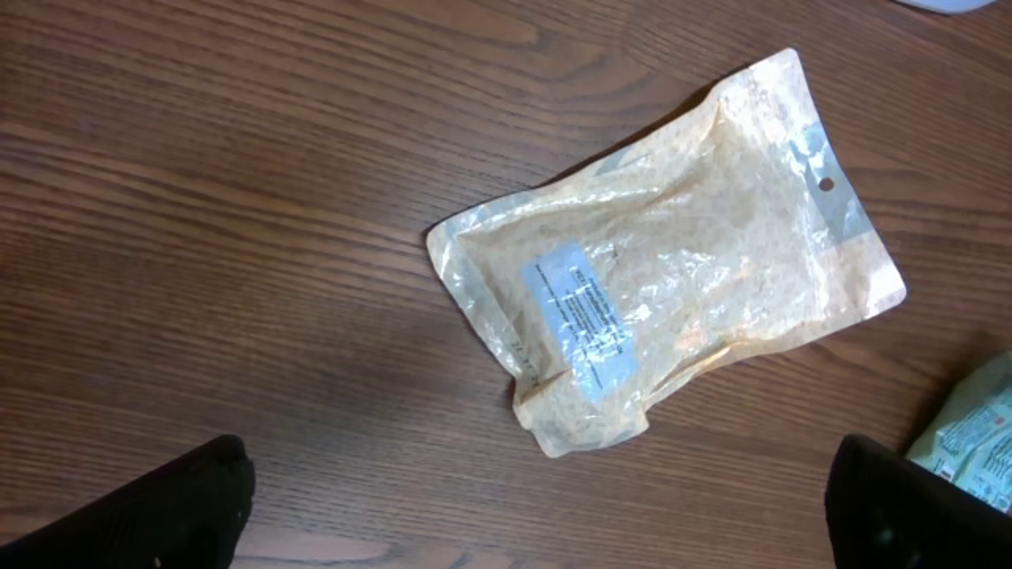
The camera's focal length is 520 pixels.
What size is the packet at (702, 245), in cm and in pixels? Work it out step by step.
True size ≈ 22.1 cm
Edges: (492, 351), (843, 176)
Size in the image = √((843 - 492)² + (351 - 176)²) = 392 px
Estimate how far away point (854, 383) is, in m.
0.330
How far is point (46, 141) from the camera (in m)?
0.226
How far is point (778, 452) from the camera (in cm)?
32.1
